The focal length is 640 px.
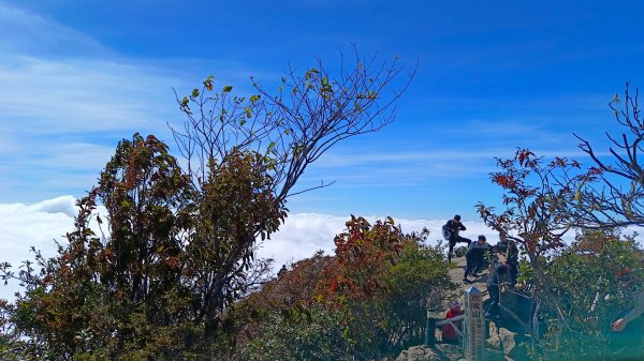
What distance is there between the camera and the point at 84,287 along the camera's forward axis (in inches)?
238

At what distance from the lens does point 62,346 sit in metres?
6.04

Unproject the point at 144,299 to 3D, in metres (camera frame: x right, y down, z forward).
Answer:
(-1.70, 1.14, 6.09)

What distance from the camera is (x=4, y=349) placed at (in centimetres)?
527

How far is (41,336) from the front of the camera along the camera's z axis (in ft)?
20.3

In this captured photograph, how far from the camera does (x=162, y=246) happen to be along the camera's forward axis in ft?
19.8

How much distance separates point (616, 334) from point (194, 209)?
6728 mm

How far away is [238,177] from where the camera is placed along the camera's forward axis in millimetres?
5988

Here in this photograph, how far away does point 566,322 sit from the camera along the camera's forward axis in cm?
761

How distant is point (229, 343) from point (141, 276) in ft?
3.50

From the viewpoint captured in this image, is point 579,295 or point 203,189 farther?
point 579,295

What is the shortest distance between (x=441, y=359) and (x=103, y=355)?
18.8ft

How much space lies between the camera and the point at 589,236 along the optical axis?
29.0ft

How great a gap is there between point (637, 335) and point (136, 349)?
7684 mm

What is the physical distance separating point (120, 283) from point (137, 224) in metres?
0.61

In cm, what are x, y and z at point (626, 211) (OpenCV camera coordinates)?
(195, 20, 407)

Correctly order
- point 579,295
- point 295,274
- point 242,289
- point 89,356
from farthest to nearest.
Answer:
point 295,274 > point 579,295 > point 242,289 > point 89,356

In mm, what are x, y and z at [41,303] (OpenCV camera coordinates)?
(-2679, 1178, 6070)

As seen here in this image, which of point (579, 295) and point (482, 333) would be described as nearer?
point (482, 333)

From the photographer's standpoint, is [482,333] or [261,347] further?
[261,347]

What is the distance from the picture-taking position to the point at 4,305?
6.14 meters

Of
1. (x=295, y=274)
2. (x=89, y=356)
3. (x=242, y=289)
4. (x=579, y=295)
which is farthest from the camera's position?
(x=295, y=274)

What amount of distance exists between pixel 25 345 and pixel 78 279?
77 cm
